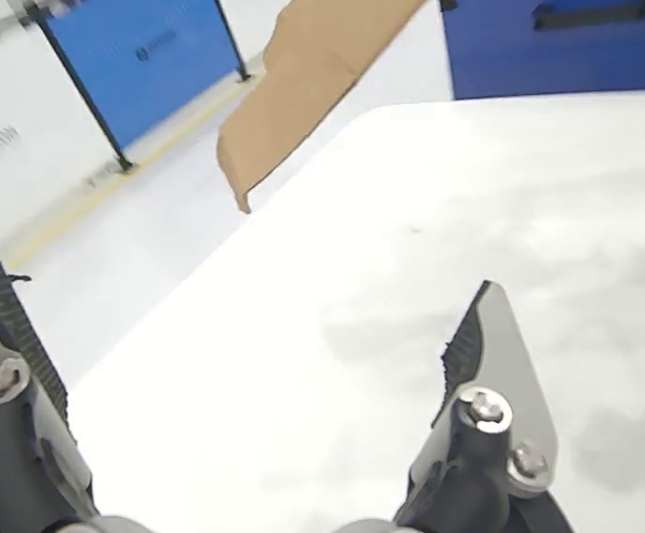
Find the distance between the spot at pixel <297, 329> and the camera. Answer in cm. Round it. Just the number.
44
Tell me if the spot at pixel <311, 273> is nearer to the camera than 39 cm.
no
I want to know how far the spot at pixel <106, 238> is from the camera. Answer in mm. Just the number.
2298
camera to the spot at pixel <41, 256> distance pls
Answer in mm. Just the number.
2390
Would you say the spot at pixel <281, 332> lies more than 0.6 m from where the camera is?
no
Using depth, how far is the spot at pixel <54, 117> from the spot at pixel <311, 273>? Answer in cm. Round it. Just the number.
282
